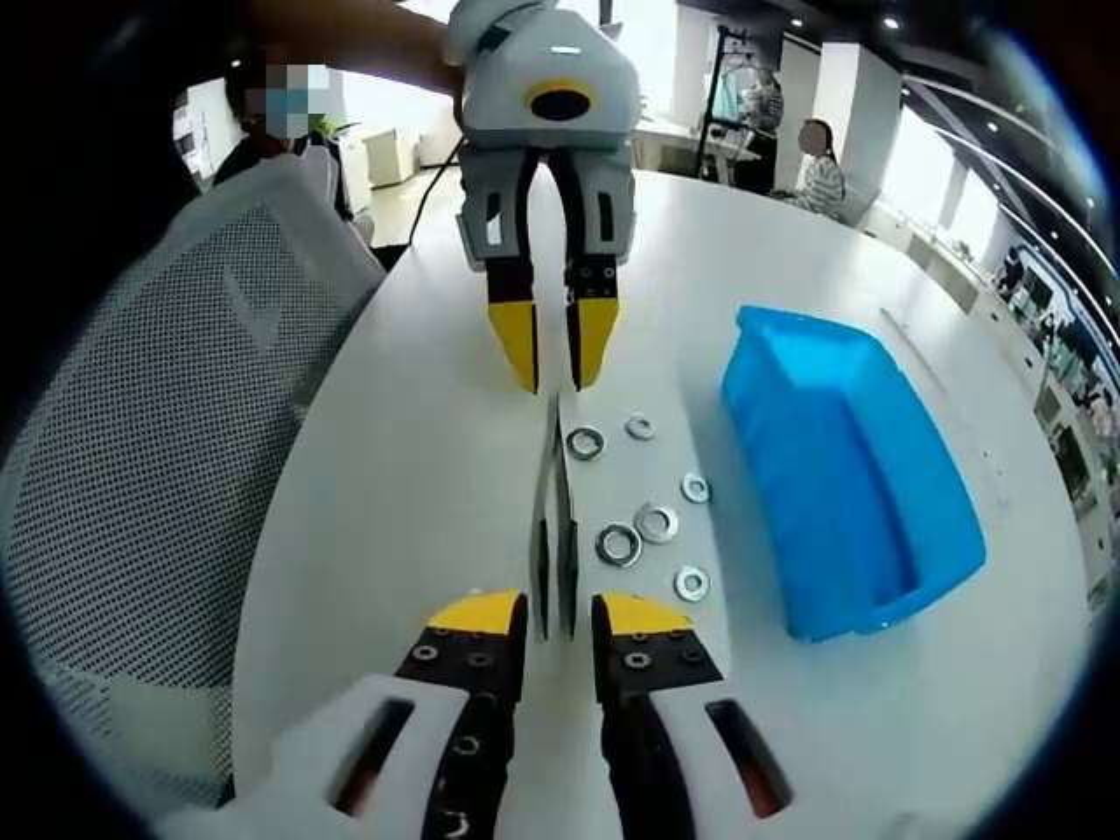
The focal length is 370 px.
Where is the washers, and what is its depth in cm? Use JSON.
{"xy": [616, 546], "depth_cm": 14.7}
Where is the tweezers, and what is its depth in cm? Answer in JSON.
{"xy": [566, 527], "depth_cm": 15.1}
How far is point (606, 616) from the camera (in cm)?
9.2
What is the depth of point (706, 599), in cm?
13.2
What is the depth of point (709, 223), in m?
0.413
